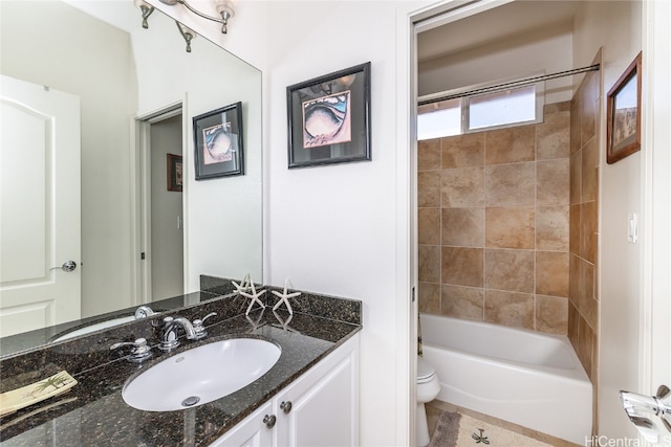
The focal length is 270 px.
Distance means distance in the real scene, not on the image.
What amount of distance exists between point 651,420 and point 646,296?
12.2 inches

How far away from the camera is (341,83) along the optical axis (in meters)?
1.27

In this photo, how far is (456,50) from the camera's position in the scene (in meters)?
2.38

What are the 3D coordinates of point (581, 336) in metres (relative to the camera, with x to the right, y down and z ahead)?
(1.58, 0.73, 1.76)

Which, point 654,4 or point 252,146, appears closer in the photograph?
point 654,4

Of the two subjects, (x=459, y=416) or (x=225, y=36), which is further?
(x=459, y=416)

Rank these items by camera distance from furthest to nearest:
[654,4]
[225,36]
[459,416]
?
1. [459,416]
2. [225,36]
3. [654,4]

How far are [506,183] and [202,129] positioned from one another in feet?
7.42

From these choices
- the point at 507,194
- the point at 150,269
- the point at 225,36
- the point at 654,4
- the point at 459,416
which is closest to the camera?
the point at 654,4

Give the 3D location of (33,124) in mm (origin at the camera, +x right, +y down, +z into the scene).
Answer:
(-908, -299, 824)

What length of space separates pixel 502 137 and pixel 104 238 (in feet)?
8.76

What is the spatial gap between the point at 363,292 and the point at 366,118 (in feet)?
2.55

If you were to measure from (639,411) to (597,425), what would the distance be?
1.40 meters

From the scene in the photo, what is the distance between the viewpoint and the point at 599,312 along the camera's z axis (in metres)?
1.40

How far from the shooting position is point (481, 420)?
174cm

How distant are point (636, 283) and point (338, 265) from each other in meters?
1.11

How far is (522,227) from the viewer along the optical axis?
87.3 inches

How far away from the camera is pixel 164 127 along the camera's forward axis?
3.75 feet

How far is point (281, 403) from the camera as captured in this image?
2.62 feet

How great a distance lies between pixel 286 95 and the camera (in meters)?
1.45

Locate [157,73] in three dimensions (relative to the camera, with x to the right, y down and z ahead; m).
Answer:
(-0.72, -0.61, 1.12)

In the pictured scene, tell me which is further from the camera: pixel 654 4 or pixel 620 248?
pixel 620 248

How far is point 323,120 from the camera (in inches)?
51.8
